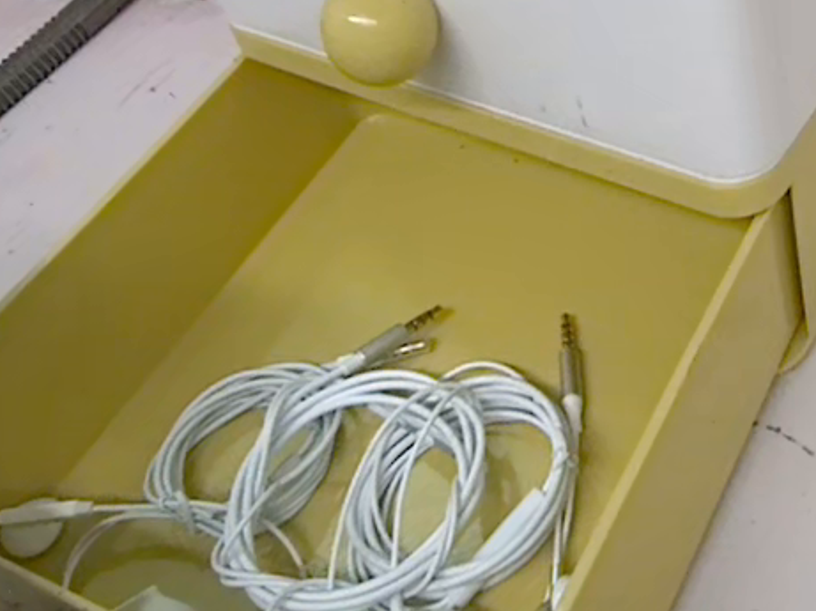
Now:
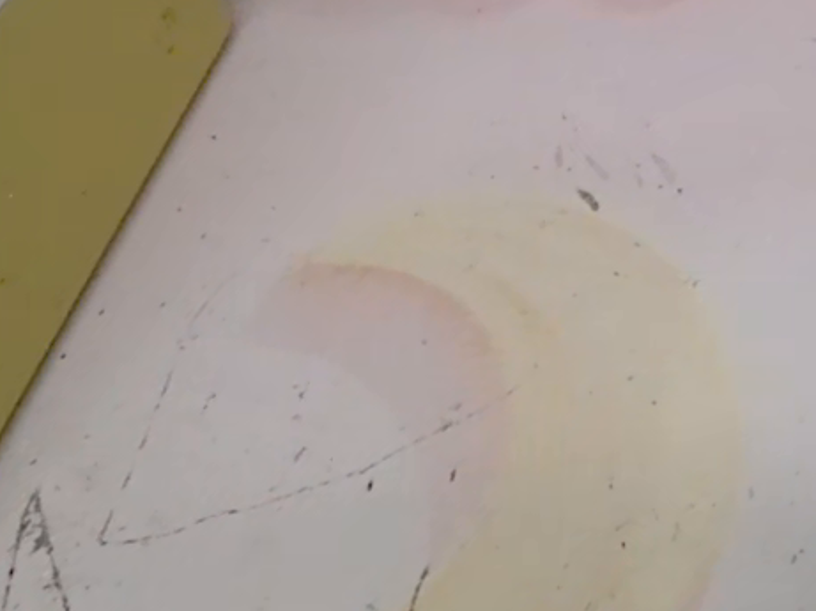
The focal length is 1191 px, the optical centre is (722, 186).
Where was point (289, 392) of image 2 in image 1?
out of view
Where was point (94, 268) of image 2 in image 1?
out of view
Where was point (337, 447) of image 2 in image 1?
out of view
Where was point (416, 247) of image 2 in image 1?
out of view
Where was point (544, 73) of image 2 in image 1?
out of view
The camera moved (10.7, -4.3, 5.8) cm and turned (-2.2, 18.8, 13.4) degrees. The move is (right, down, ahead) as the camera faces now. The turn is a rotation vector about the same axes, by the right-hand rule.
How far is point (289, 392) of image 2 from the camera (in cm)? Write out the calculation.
Same point in image 1: out of view, so can't triangulate
Depth ≈ 30.7 cm
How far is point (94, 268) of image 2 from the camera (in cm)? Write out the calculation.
Same point in image 1: out of view, so can't triangulate
Depth ≈ 33.0 cm
